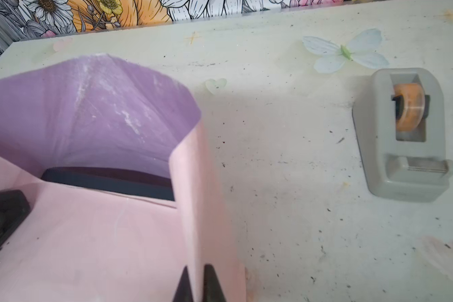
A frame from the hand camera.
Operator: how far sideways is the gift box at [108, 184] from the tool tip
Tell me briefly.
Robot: Just about 55 mm to the left.
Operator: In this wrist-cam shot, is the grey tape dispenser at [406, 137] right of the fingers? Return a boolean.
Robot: true
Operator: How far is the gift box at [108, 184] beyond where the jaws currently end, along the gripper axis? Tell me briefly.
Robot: Around 59 mm to go.
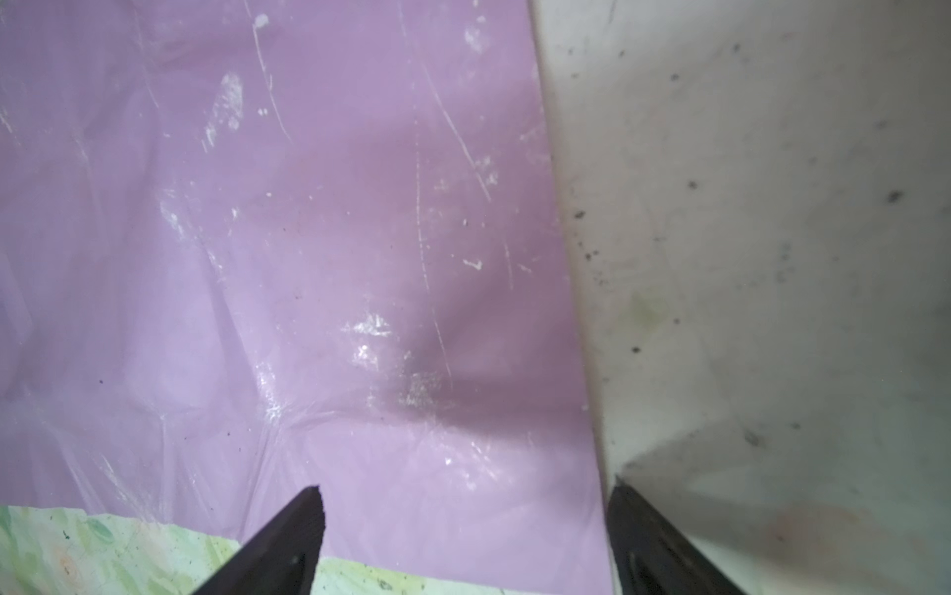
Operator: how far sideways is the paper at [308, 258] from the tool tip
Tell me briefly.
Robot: Just about 55 mm to the left.
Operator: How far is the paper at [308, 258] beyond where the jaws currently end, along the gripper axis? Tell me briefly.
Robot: Around 53 mm to go.
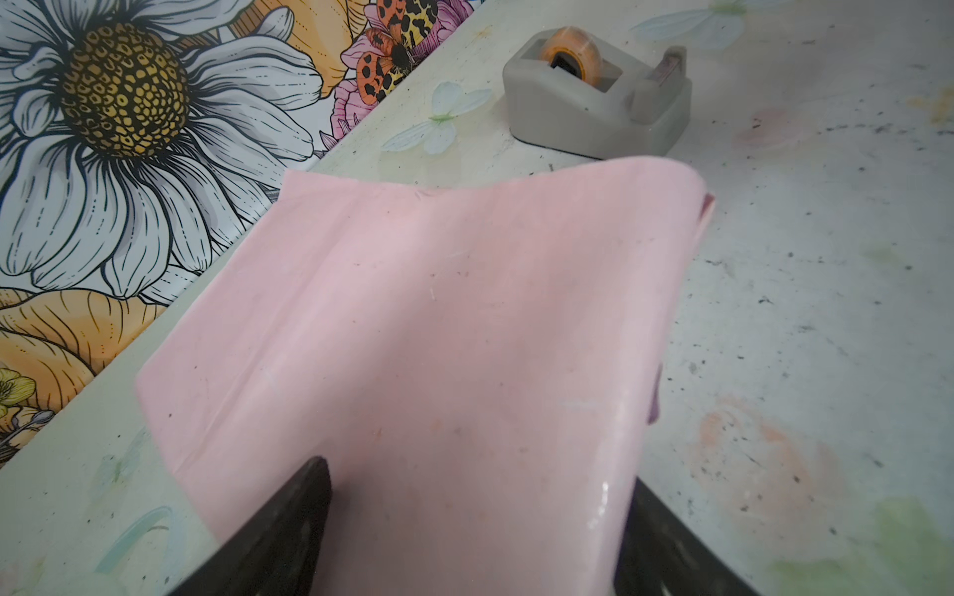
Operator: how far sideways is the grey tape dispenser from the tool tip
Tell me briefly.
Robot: Just about 86 mm to the right.
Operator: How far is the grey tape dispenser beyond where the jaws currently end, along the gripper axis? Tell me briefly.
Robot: Around 170 mm to go.
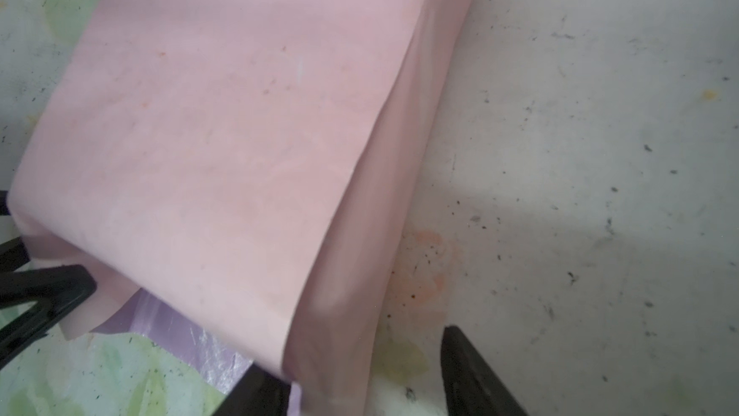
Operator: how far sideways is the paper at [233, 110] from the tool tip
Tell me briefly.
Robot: Just about 37 mm to the left.
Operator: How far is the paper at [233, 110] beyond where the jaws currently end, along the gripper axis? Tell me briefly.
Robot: Around 20 mm to go.
